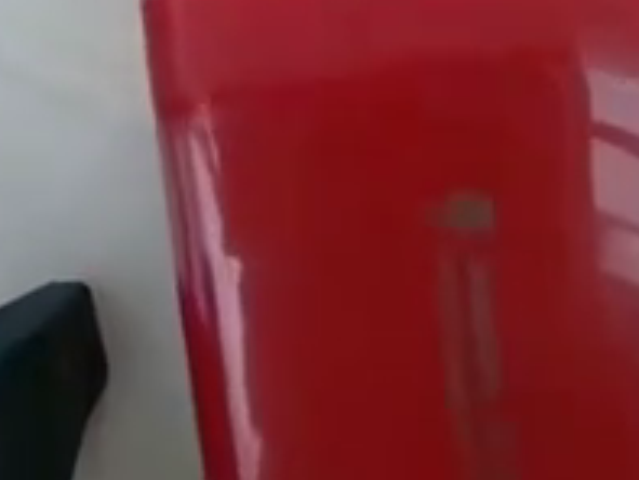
Q1. how far away is the spot at pixel column 637, row 205 from the camera in this shot
A1. It's about 7 centimeters away.

Q2. Find the distance between the spot at pixel column 30, row 364 and the camera.
A2. About 9 centimeters.

Q3. Estimate the true distance between the glossy red plastic wall charger at column 449, row 290 and the spot at pixel column 30, row 364.
A3. My estimate is 4 centimeters.

